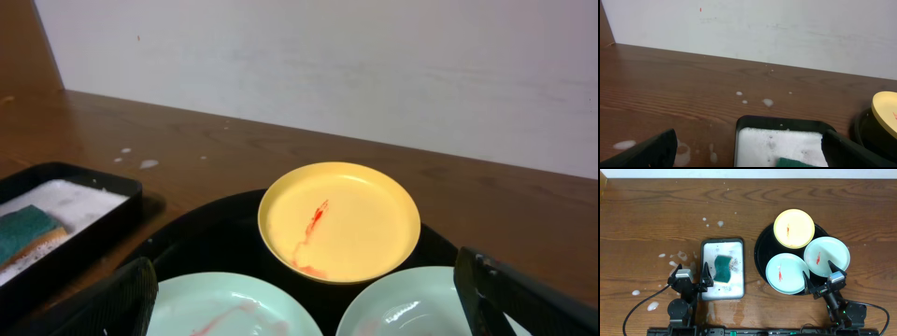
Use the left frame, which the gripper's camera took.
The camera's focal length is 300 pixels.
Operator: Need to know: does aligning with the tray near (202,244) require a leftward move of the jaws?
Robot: Yes.
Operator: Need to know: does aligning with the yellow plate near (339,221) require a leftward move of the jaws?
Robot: No.
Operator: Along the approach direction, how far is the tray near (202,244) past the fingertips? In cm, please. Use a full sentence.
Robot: Along the gripper's pointing direction, the tray near (202,244) lies ahead of the fingertips by 20.1 cm.
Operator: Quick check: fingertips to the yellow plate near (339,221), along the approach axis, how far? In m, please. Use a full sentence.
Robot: Along the gripper's pointing direction, the yellow plate near (339,221) lies ahead of the fingertips by 0.225 m.
